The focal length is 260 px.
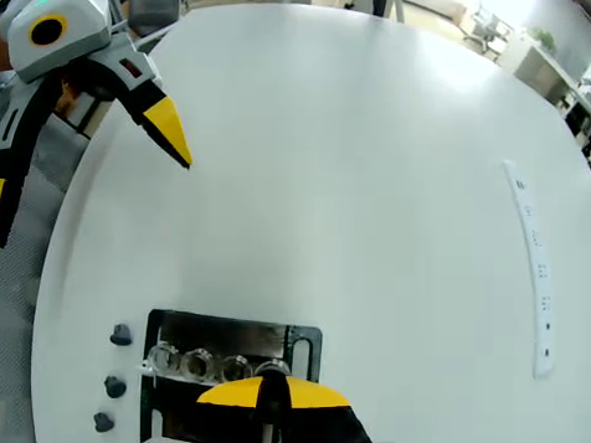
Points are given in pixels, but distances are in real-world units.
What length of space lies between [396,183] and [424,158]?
0.061m

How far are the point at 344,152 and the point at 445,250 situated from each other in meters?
0.141

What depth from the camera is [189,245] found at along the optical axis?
0.692ft

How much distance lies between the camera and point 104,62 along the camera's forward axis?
0.377 ft

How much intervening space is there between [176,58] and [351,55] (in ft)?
0.913

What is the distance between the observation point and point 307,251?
21.7 cm

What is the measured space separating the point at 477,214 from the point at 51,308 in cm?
47.2

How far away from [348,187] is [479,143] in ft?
0.816

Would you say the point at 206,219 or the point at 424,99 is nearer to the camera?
the point at 206,219

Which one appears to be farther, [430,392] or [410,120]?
[410,120]

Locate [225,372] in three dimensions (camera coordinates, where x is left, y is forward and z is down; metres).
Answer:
(0.038, 0.128, 0.085)

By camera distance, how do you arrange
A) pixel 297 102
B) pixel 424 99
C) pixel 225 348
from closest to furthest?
1. pixel 225 348
2. pixel 297 102
3. pixel 424 99

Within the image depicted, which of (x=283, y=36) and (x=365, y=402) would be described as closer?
(x=365, y=402)

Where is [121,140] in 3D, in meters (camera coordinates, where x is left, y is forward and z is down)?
(0.205, 0.258, -0.105)

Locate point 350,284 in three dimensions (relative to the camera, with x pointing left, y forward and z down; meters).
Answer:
(-0.046, 0.208, 0.051)

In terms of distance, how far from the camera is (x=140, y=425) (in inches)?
5.41

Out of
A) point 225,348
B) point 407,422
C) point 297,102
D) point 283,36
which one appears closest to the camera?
point 225,348

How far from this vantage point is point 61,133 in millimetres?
223

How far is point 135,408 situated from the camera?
0.479 ft

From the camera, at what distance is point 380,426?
160mm

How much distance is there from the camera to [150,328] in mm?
174

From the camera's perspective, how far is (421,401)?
16.9 cm

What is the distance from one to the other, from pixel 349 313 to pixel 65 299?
0.268 metres
